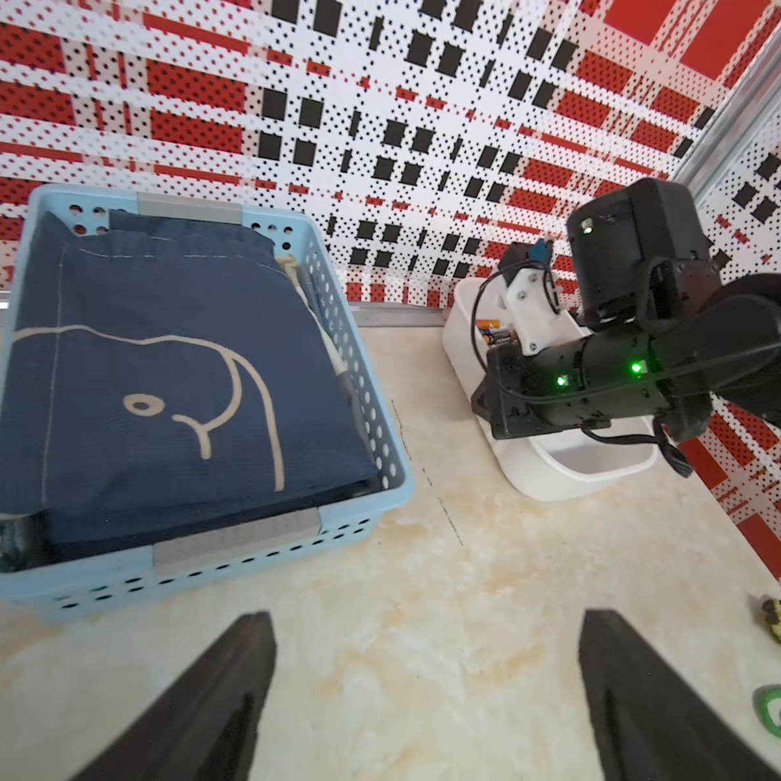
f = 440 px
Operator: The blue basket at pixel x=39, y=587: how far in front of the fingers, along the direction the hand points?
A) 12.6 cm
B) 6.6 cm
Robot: B
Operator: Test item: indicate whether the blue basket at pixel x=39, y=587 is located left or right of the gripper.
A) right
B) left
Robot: B
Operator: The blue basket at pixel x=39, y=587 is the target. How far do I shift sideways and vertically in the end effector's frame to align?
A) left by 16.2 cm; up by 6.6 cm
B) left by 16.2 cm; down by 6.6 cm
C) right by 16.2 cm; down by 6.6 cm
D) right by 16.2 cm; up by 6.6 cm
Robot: B
